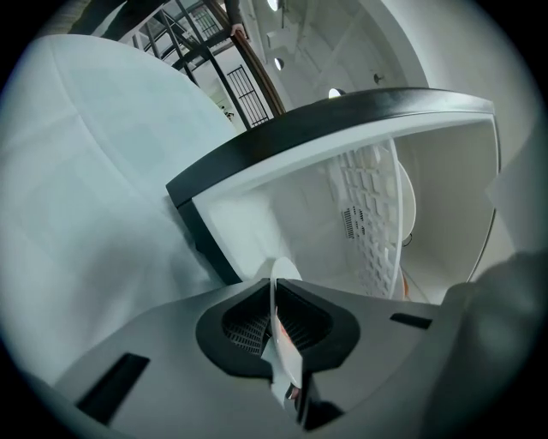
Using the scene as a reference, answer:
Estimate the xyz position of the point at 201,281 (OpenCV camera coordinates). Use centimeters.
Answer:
(-7.1, 6.5, 11.2)

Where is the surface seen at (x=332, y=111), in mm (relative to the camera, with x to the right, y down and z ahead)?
(38, -68, 65)

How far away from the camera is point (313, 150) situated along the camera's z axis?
0.254 ft

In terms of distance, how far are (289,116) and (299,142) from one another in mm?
18

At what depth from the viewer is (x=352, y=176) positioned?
21.1 cm

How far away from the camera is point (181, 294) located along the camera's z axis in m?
0.086

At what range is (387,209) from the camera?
135 mm

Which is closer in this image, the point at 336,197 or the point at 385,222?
the point at 385,222

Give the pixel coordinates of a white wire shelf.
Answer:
(368, 214)

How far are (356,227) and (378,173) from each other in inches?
6.48

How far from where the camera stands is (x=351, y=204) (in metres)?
0.262

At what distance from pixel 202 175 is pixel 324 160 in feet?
0.813

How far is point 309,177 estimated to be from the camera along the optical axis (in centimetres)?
26.9

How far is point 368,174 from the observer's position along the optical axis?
155 millimetres

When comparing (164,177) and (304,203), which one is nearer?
(164,177)

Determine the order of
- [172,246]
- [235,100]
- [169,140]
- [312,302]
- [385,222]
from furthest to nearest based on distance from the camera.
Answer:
[235,100], [385,222], [169,140], [172,246], [312,302]

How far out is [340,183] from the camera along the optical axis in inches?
10.33

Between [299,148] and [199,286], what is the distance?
0.145 meters
